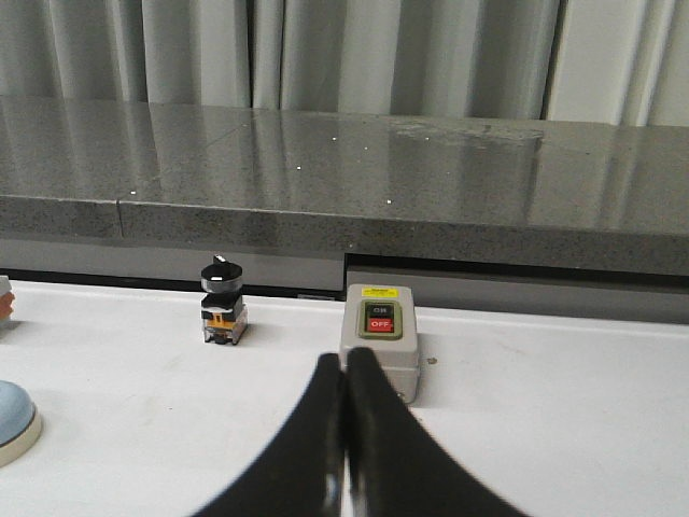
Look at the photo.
* **depth reading for point (254, 333):** 48cm
* **foreground pick, point (146, 363) vs point (422, 476):** Point (422, 476)
* **depth to point (387, 25):** 105cm
* **point (128, 443) z-depth:** 36cm
* **camera-to-point (398, 19) distance:** 104cm
* **range to point (295, 18):** 104cm
